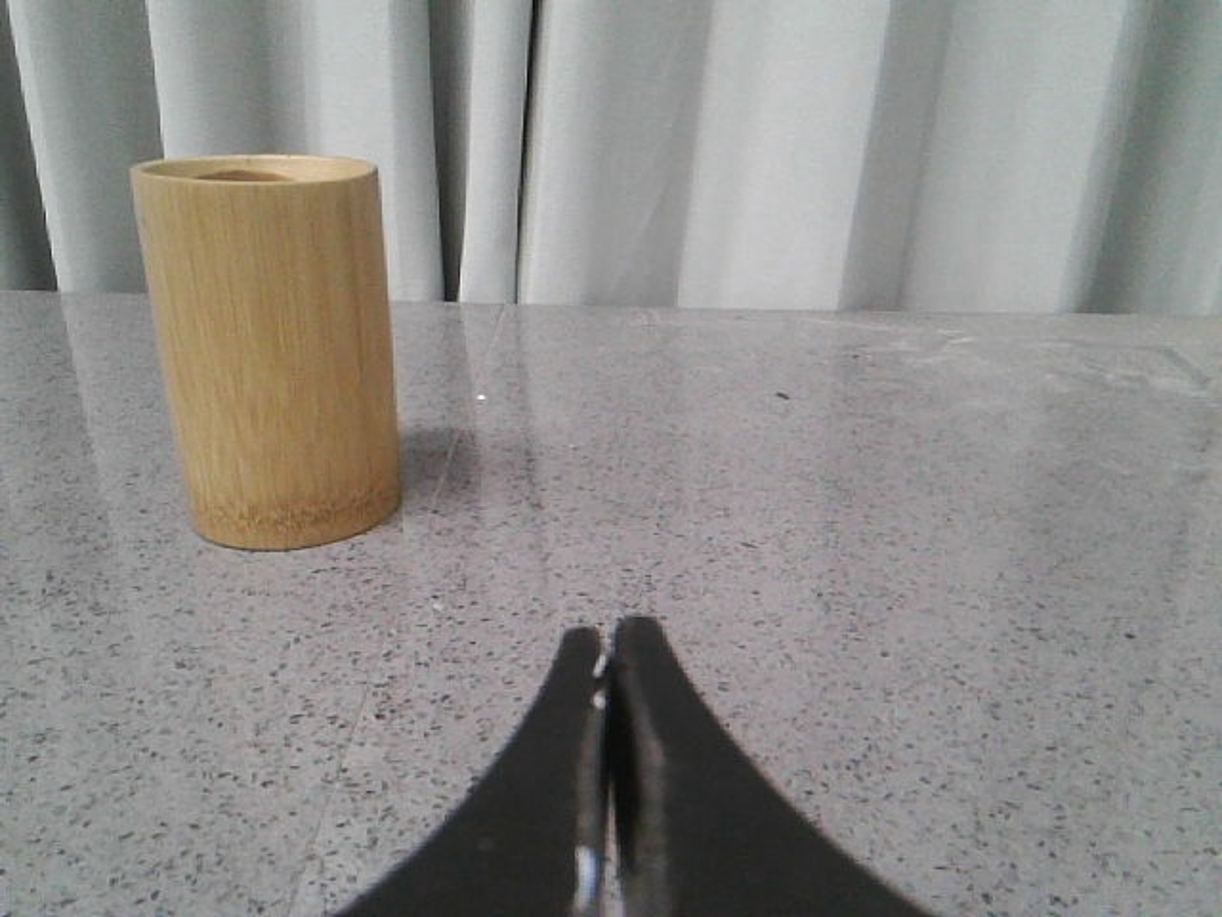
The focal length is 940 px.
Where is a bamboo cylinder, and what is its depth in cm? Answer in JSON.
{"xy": [266, 348], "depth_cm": 30.9}
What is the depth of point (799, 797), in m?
0.231
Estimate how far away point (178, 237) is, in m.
0.294
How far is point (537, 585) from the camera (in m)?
0.319
